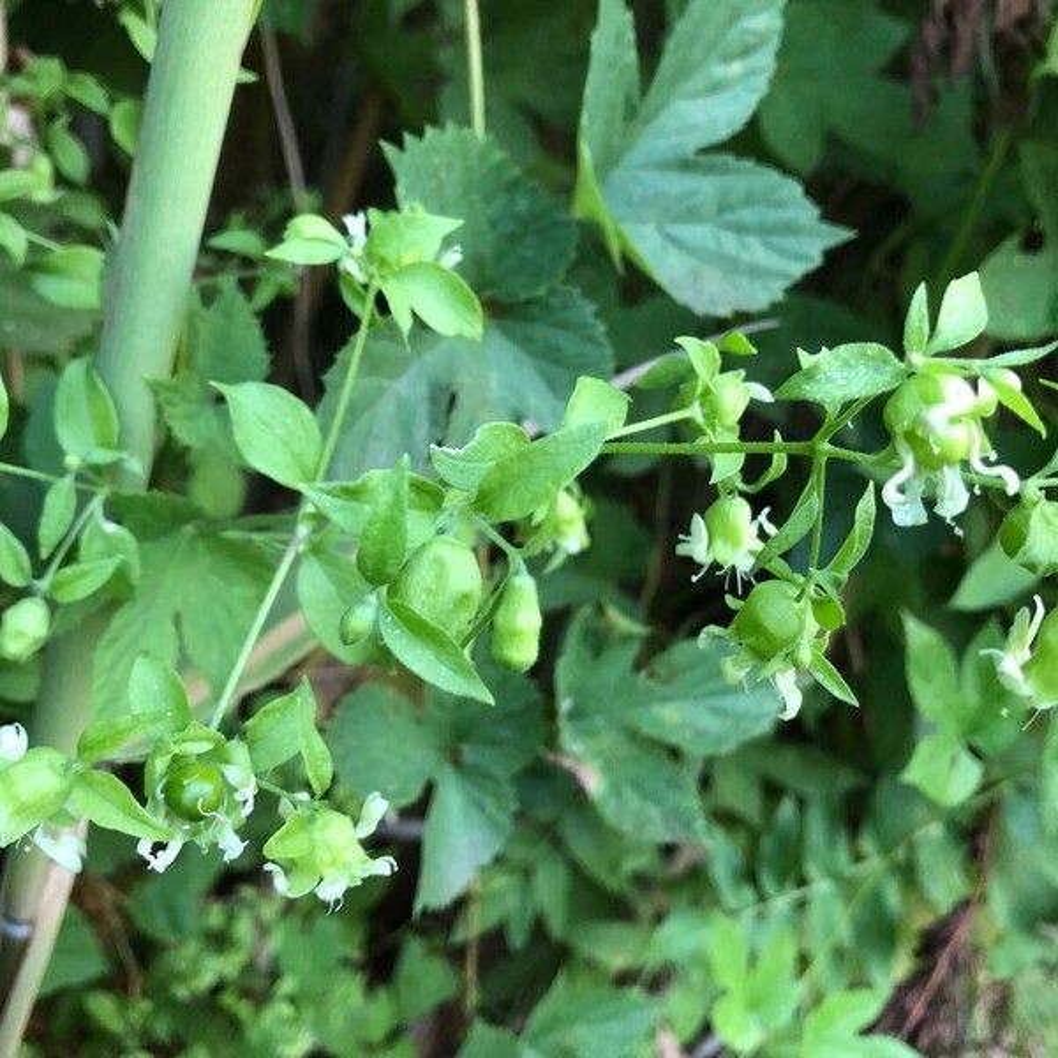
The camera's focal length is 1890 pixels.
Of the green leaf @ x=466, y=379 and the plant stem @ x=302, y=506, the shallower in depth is the plant stem.
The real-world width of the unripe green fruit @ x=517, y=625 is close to 0.6 centimetres.
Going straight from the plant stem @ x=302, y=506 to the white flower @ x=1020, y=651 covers 11.1 centimetres.
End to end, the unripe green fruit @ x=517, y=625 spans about 1.3 centimetres.
